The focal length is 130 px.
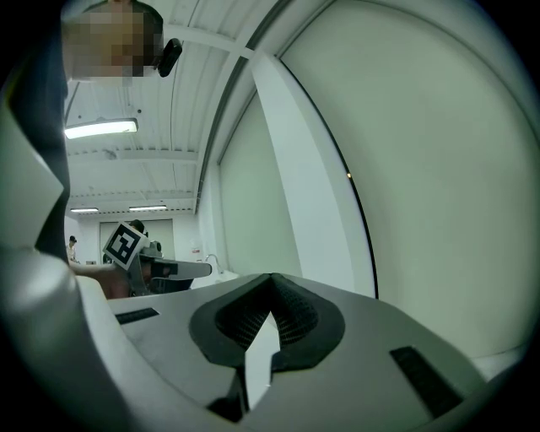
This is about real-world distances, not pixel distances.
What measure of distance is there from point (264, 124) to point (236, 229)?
1.175 metres

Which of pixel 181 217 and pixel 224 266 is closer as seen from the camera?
pixel 224 266

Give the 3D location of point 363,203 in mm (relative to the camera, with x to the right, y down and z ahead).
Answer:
(372, -39, 440)

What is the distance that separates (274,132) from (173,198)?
4.569m

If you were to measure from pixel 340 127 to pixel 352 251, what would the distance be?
21.37 inches

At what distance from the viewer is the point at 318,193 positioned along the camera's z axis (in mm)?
416

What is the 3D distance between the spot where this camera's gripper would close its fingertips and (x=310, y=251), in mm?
385

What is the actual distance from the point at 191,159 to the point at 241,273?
7.504 ft

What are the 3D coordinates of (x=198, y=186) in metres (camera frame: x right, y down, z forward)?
(-2.073, -0.777, 3.405)

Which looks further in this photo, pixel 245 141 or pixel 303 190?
pixel 245 141

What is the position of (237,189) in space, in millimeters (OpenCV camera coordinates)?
(-386, -289, 1486)

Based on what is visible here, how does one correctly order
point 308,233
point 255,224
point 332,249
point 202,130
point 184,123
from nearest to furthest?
point 332,249 → point 308,233 → point 255,224 → point 184,123 → point 202,130

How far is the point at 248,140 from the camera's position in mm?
1269

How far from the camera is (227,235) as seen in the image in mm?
1828

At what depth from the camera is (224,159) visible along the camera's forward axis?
204.7 centimetres

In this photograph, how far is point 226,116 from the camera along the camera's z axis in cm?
134.3

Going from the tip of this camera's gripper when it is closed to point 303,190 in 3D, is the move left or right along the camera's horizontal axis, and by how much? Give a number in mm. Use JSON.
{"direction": "right", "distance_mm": 134}

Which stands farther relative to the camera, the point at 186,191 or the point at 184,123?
the point at 186,191

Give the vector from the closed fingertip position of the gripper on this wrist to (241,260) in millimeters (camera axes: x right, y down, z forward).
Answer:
(-319, 493, 1309)

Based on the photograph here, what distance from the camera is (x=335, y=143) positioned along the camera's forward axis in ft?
1.699

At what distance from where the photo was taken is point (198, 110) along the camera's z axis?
1.413m

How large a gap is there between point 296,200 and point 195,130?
2278mm

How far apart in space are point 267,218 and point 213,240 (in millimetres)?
1321

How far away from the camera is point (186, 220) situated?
17.818ft

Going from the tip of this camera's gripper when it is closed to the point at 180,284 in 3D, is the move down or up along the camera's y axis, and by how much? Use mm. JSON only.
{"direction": "down", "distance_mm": 72}

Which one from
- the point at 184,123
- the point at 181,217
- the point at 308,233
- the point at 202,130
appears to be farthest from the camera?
the point at 181,217

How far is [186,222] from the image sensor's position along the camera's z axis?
17.726ft
